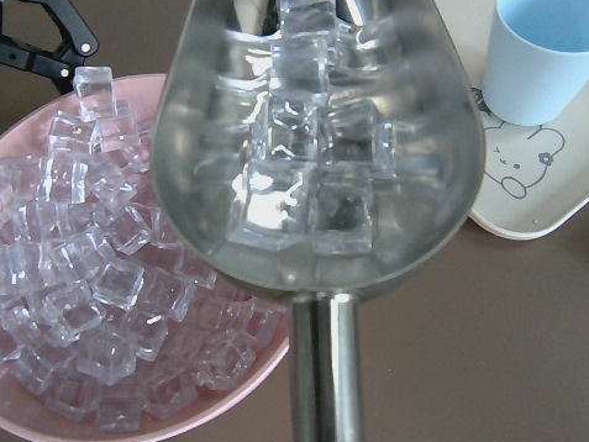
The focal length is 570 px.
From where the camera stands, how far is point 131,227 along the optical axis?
1.035ft

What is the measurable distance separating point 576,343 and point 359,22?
0.810 feet

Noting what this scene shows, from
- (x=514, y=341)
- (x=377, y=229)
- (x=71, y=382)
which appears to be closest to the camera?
(x=377, y=229)

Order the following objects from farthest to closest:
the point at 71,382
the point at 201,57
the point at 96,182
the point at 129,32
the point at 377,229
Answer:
the point at 129,32 > the point at 96,182 > the point at 71,382 > the point at 201,57 > the point at 377,229

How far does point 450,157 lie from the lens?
0.146m

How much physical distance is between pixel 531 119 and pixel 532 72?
0.048 metres

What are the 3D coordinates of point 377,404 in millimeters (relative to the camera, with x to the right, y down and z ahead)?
(46, 103, 325)

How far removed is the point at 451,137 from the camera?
0.149 m

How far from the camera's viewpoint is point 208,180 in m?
0.148

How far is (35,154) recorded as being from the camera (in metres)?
0.314

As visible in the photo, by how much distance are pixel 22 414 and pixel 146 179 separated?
0.435 feet

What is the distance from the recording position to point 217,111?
6.38 inches

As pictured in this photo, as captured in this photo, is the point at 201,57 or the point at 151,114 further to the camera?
the point at 151,114

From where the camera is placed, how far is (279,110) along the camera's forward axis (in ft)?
0.529

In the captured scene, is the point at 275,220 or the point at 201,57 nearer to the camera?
the point at 275,220

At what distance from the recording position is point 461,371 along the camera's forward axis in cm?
33.1

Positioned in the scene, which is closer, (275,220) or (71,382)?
(275,220)

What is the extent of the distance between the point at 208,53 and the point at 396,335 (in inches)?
8.97

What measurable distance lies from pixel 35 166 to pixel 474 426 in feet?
0.912

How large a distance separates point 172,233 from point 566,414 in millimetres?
239

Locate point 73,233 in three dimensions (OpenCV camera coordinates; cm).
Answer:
(-11.9, 0.7, 30.6)

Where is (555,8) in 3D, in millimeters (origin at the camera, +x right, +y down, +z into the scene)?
(175, -143, 384)

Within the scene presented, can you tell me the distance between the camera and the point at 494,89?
39.5cm
